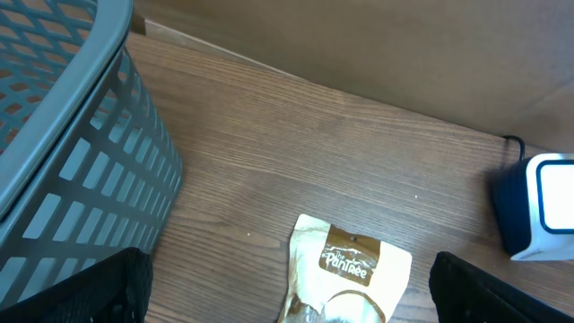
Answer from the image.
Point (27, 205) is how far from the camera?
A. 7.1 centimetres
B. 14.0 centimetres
B. 14.0 centimetres
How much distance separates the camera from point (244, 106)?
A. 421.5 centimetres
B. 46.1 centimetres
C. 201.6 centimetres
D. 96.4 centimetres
B. 46.1 centimetres
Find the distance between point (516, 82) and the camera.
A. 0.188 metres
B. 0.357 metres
B. 0.357 metres
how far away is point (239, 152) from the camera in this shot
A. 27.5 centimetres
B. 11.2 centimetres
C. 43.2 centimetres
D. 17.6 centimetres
C. 43.2 centimetres
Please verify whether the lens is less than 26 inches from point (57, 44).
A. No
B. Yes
B. Yes
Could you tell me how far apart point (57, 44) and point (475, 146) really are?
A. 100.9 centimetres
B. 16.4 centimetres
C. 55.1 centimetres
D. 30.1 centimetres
C. 55.1 centimetres
